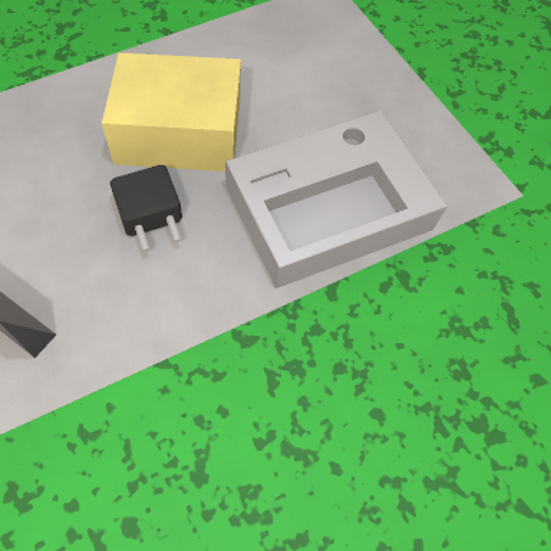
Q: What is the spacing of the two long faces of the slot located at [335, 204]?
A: ~3.6cm
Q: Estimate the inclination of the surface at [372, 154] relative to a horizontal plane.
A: ~0 degrees
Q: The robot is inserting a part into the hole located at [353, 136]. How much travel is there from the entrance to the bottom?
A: ~1.0cm
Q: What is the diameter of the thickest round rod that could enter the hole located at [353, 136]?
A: ~1.3cm
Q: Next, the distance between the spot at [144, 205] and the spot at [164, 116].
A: ~5.5cm
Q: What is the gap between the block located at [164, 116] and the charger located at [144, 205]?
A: ~1.2cm
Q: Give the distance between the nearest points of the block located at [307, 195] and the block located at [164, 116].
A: ~0.9cm
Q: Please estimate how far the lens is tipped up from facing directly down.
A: ~27 degrees
